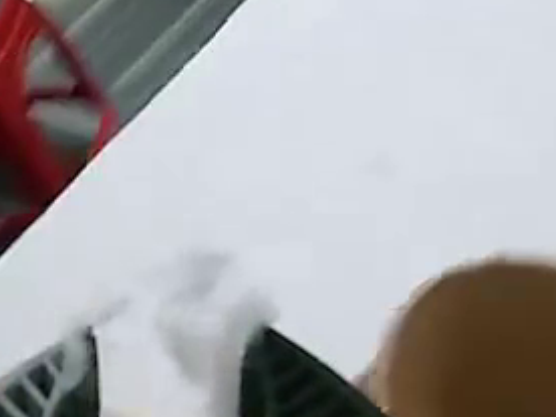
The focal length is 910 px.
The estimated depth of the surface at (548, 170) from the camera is 0.49 meters.
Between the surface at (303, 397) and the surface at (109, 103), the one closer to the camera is the surface at (303, 397).
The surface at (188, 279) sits 0.49 meters from the camera.
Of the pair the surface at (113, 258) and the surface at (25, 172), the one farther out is the surface at (25, 172).
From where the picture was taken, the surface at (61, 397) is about 0.11 meters away.
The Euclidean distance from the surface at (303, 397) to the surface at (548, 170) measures 0.40 meters.
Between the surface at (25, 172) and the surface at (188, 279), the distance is 0.98 meters.
